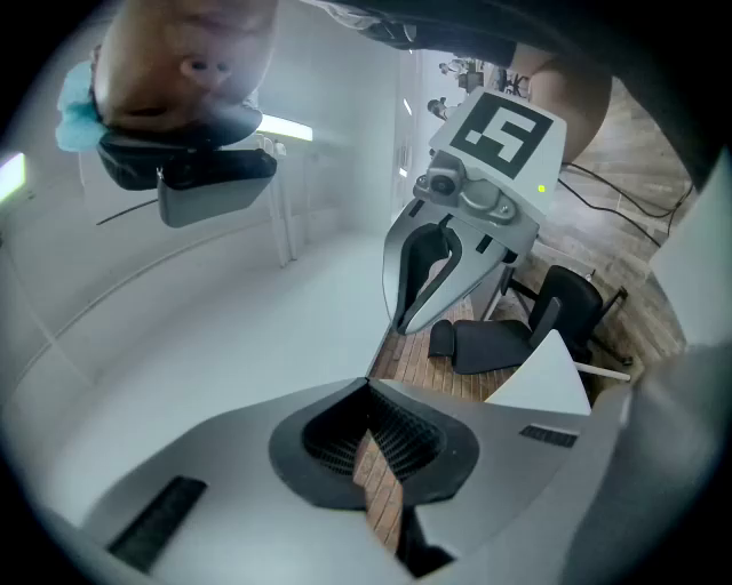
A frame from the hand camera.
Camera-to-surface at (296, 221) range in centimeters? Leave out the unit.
195.0

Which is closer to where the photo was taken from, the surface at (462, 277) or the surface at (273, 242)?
surface at (462, 277)

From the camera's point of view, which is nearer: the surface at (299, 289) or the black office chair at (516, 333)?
black office chair at (516, 333)

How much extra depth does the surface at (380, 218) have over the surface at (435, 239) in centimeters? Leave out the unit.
258.2

